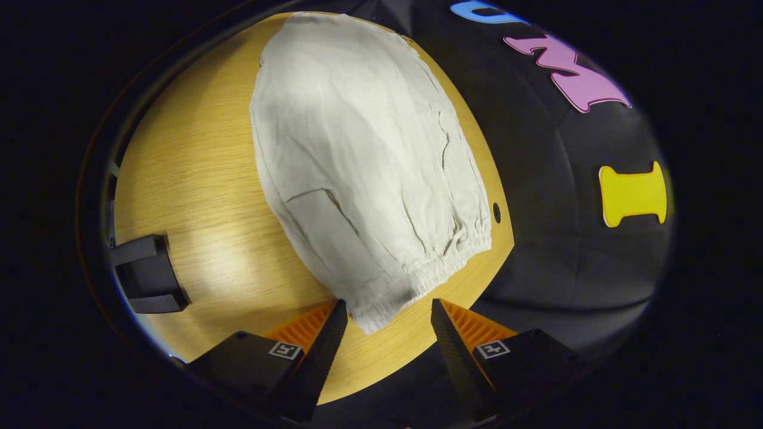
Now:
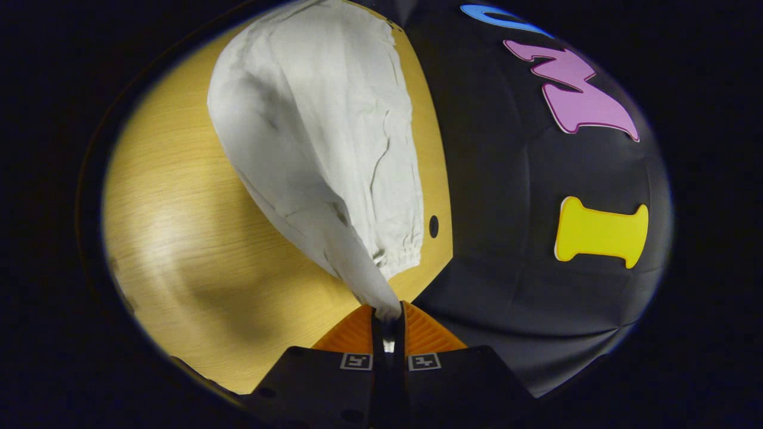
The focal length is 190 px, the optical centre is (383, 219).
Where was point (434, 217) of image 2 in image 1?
[495, 204]
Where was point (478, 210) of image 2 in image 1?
[530, 195]
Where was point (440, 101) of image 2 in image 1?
[472, 101]
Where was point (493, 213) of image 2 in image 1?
[544, 195]
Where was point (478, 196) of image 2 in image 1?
[527, 182]
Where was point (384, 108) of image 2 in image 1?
[434, 109]
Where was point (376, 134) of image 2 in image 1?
[437, 130]
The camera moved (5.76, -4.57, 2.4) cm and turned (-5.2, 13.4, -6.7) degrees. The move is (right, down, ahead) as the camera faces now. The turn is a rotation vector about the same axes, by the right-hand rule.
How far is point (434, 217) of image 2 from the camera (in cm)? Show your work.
Same point in image 1: (495, 204)
Lens distortion: too large to triangulate
Depth: about 42.6 cm
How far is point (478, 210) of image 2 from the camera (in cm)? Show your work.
Same point in image 1: (530, 195)
Lens distortion: too large to triangulate
Depth: about 46.0 cm
